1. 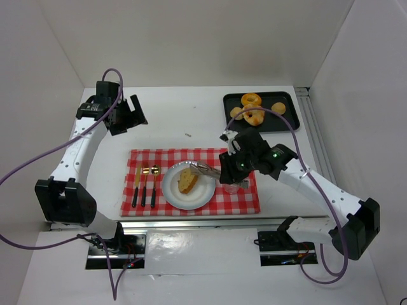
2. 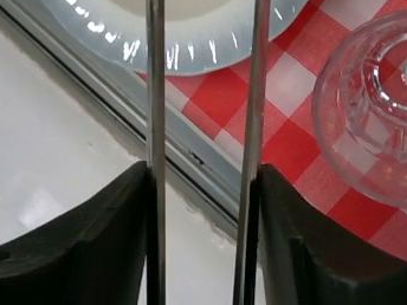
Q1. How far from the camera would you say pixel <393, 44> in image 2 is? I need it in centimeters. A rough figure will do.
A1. 25

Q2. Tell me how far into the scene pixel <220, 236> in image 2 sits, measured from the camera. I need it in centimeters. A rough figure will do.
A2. 35

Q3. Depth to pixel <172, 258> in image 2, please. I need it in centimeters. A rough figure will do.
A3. 37

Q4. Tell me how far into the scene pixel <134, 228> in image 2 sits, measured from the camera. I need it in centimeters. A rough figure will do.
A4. 12

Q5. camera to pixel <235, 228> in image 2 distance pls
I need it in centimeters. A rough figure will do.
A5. 34

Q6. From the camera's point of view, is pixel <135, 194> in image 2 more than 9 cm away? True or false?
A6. True.

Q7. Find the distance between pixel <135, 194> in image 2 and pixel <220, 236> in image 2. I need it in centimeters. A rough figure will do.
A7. 24

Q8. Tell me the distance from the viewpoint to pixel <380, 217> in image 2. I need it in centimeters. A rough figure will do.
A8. 29

